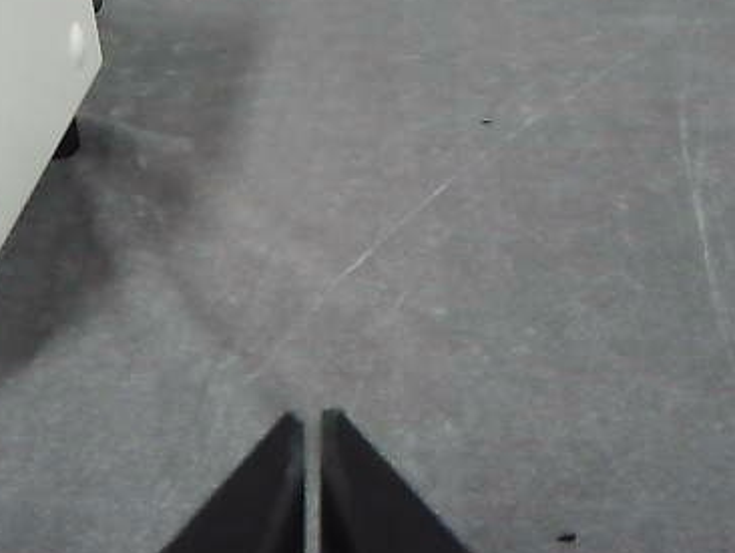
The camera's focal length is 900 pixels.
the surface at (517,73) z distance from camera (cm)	49
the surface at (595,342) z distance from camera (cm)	32
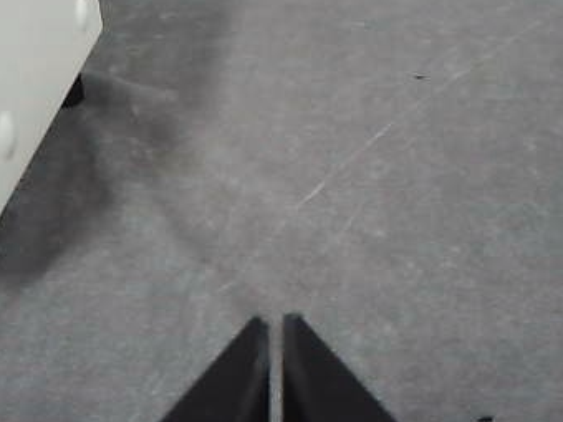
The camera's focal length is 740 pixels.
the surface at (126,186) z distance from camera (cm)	36
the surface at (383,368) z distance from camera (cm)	27
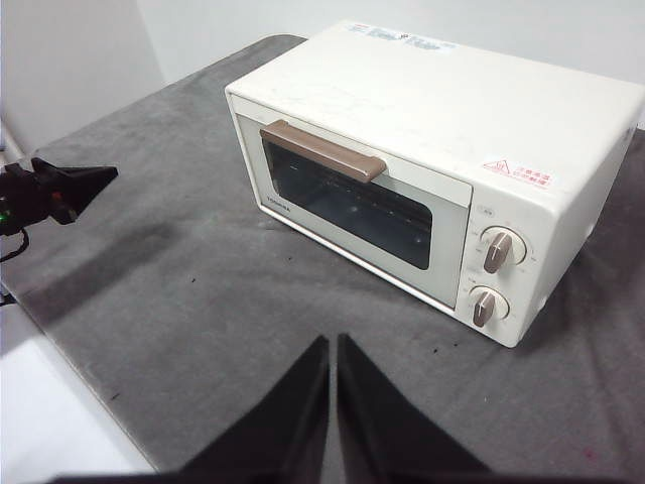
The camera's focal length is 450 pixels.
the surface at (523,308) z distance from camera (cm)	39
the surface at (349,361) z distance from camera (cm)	10
